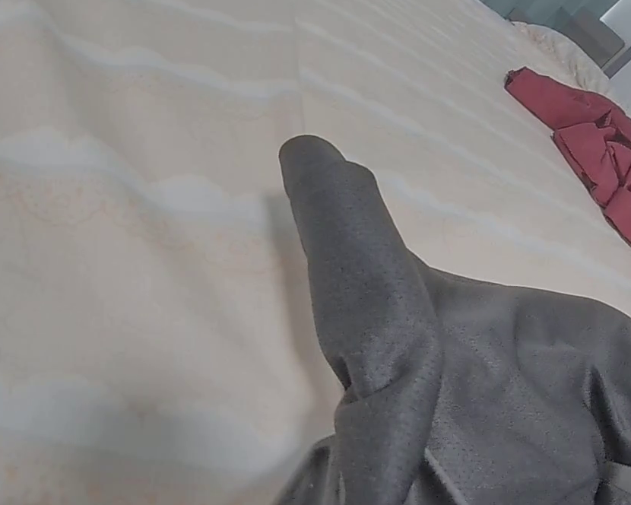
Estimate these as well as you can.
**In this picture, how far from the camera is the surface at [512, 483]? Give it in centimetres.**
12.0 centimetres

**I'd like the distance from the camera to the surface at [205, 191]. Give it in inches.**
6.1 inches

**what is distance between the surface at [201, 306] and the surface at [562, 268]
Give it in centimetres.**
27.4 centimetres

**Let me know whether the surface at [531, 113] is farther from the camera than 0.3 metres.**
yes

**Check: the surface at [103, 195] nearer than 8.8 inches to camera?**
yes

